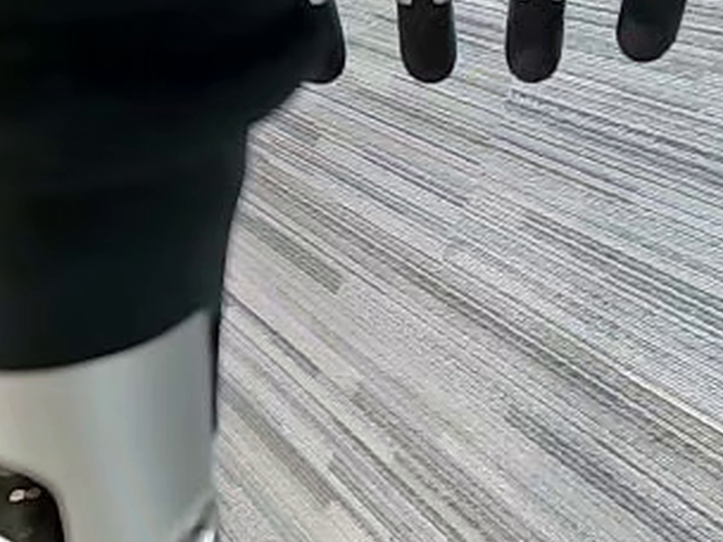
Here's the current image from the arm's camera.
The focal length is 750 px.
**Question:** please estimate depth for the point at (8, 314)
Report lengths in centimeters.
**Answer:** 4.8 cm

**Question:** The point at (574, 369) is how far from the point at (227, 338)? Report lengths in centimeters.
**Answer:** 55.4 cm

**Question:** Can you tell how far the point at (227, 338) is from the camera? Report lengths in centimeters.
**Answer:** 109.0 cm

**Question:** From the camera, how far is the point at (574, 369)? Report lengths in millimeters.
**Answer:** 698 mm

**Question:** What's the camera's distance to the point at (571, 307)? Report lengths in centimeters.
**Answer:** 70.9 cm

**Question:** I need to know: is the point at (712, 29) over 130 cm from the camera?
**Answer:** no

